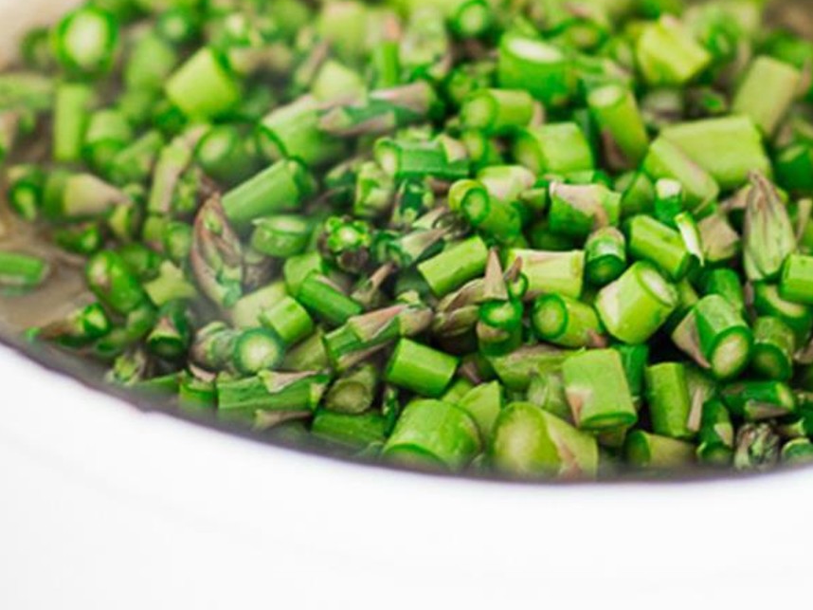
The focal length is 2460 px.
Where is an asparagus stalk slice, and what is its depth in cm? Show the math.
Pixel: (541, 445)
Edges: (495, 431), (597, 462)
Span in the image = √((597 − 495)² + (462 − 431)²) = 107 px
Real span ≈ 1.8 cm
Depth = focal length × real span / span in the image = 2460 × 1.8 / 107 = 41.4 cm
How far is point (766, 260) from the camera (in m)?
0.46
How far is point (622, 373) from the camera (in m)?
0.43
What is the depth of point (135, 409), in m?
0.34
